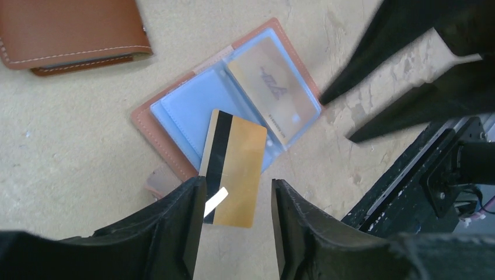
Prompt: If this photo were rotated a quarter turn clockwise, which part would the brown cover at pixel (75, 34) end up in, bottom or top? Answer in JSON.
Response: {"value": "top"}

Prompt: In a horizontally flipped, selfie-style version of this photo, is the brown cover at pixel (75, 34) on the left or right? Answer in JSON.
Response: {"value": "right"}

